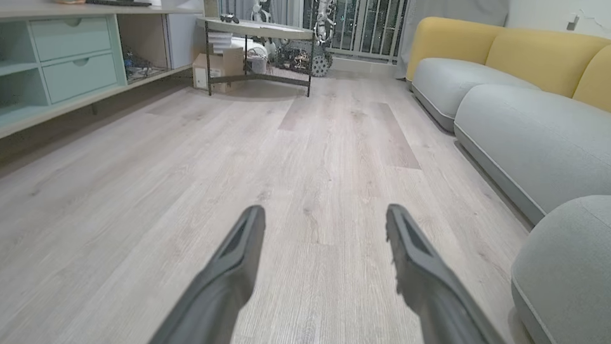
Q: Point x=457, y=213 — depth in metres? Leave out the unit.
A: 1.10
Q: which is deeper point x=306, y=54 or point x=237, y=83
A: point x=306, y=54
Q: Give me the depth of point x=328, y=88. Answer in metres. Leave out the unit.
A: 2.73
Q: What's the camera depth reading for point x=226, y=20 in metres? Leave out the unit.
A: 2.32
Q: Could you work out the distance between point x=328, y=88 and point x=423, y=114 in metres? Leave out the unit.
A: 0.87
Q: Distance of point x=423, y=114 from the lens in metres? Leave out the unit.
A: 2.28
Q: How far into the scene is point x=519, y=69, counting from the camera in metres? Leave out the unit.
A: 2.09
